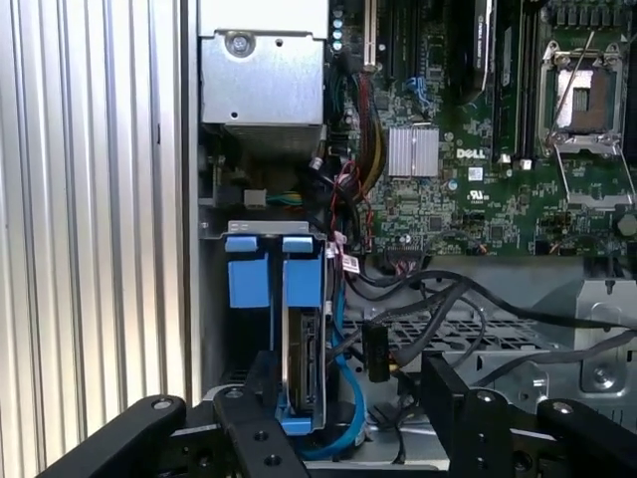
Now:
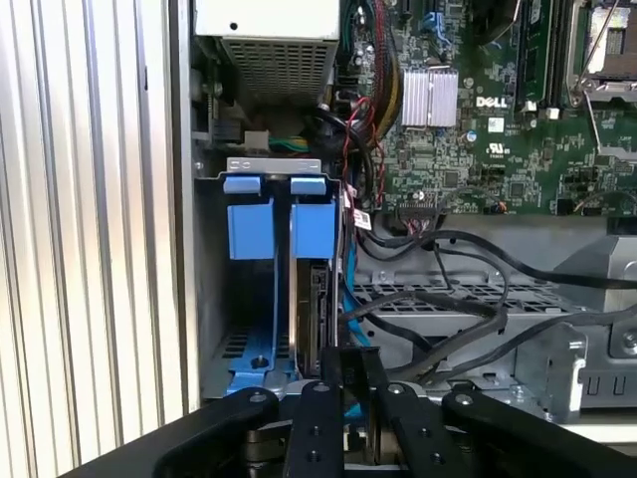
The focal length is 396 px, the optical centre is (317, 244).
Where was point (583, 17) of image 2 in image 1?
[551, 78]
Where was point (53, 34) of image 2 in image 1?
[78, 98]
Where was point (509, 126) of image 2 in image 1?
[487, 175]
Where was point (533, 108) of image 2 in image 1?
[508, 160]
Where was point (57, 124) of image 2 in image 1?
[78, 176]
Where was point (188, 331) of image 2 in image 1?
[193, 370]
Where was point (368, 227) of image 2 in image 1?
[357, 270]
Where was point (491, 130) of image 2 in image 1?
[471, 179]
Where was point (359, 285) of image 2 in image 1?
[352, 321]
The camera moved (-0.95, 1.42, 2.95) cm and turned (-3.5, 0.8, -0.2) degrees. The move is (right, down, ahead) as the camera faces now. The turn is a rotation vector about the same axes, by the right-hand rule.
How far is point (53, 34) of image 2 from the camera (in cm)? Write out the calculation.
Same point in image 1: (78, 98)
Lens distortion: small
With the camera's turn undone = (78, 98) rotated by (3.5, -0.8, 0.2) degrees = (65, 68)
Shift in y = 68 - 34 = 34 px
Pixels from centre = 68 - 244 = -176 px
Depth = (focal length · move down - pixels from centre · move ahead) / shift = (396 · 1.42 - (-176) · 2.95) / 34 = (562.32 - (-519.2)) / 34 = 1081.52 / 34 = 31.8 cm
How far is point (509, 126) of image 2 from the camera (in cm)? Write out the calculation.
Same point in image 1: (487, 175)
Lens distortion: small
With the camera's turn undone = (487, 175) rotated by (3.5, -0.8, 0.2) degrees = (483, 151)
Shift in x = 483 - 509 = -26 px
Pixels from centre = 483 - 317 = 166 px
Depth = (focal length · move right - pixels from centre · move ahead) / shift = (396 · (-0.95) - 166 · 2.95) / (-26) = (-376.2 - 489.7) / (-26) = -865.9 / (-26) = 33.3 cm
